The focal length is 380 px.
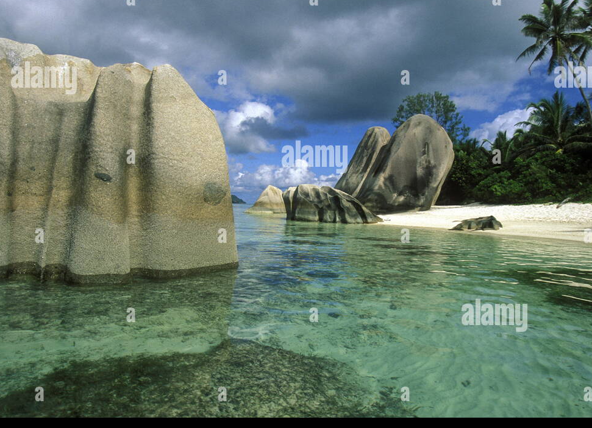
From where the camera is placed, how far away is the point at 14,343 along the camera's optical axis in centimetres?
319

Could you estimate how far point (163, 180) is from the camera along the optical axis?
547 cm

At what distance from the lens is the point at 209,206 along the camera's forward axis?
19.2ft

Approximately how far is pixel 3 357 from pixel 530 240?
14.2m

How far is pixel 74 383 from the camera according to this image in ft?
8.36

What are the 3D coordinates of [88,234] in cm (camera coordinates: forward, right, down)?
(512, -268, 25)

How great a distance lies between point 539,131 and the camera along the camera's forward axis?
101ft

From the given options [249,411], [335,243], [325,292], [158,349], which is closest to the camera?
[249,411]

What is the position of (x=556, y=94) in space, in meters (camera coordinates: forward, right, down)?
(28.11, 20.25, -9.25)

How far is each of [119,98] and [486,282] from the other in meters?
6.08

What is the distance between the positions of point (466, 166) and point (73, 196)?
3211cm

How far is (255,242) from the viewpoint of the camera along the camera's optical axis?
11186 millimetres

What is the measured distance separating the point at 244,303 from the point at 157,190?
2.10 metres

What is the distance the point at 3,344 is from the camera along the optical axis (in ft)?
10.4

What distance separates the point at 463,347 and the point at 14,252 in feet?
18.8

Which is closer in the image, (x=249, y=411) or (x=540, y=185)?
(x=249, y=411)

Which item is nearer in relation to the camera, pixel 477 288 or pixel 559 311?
pixel 559 311

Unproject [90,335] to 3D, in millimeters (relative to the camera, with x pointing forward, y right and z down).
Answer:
(3396, -1718, 1014)

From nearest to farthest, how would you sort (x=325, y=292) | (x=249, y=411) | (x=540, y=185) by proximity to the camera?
(x=249, y=411)
(x=325, y=292)
(x=540, y=185)

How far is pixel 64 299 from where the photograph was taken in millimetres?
4431

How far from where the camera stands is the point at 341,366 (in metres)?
2.93

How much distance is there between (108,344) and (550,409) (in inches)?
124

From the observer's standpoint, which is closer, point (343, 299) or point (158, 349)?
point (158, 349)
